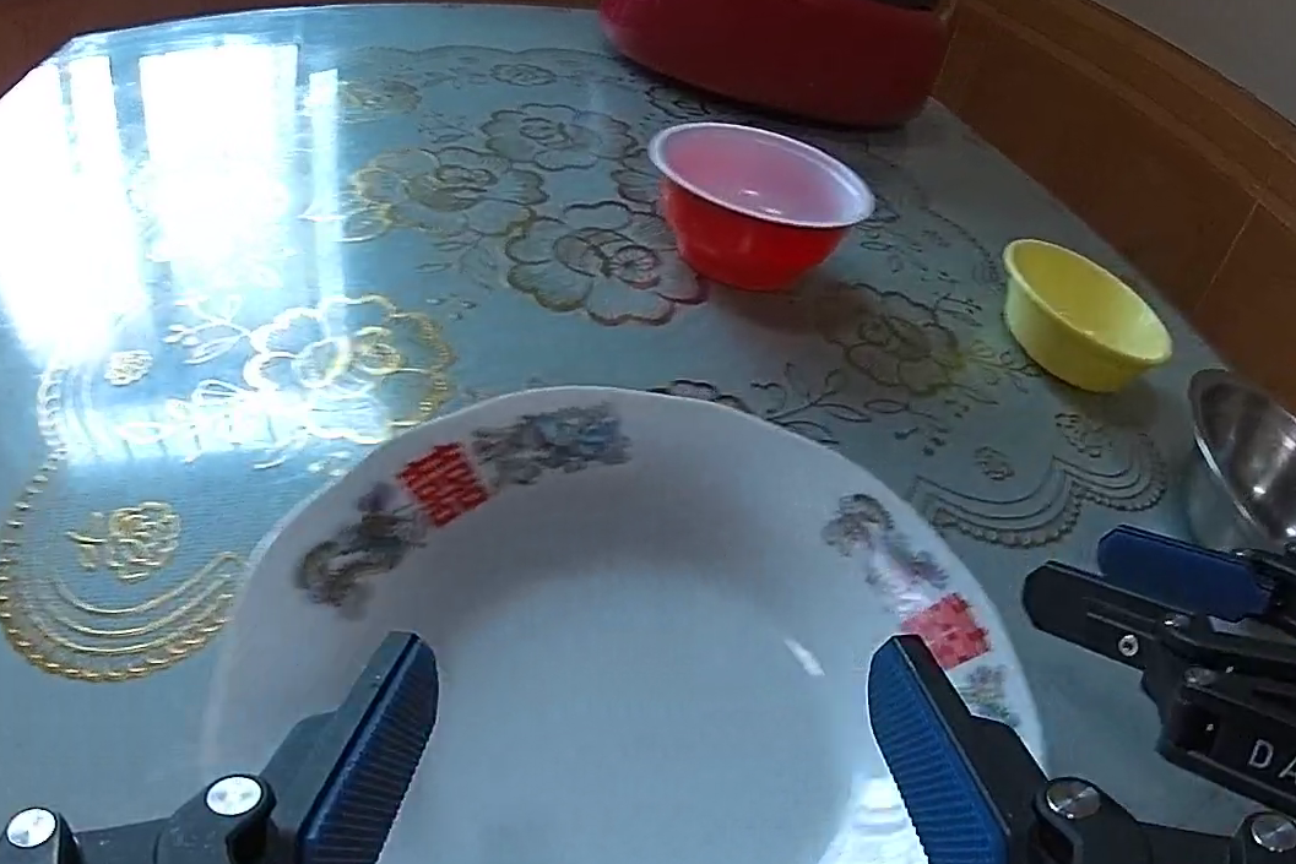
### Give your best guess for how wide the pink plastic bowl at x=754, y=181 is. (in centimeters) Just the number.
8.9

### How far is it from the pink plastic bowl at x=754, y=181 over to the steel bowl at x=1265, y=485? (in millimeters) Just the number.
352

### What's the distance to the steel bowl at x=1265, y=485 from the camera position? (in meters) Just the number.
0.326

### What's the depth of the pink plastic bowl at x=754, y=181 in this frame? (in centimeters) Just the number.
41.2

